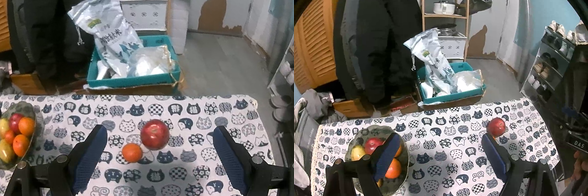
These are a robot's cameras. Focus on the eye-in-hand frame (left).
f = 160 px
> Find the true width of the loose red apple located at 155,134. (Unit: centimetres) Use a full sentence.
To fit around the loose red apple located at 155,134, the fingers should spread 6.7 centimetres.
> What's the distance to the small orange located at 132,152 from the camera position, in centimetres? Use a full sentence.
Measured from the camera, the small orange located at 132,152 is 31.1 centimetres away.
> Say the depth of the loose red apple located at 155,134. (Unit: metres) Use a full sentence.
From the lens, the loose red apple located at 155,134 is about 0.326 metres away.
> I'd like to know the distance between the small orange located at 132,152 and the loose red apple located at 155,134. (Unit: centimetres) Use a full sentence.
The segment joining the small orange located at 132,152 and the loose red apple located at 155,134 has a length of 6.4 centimetres.
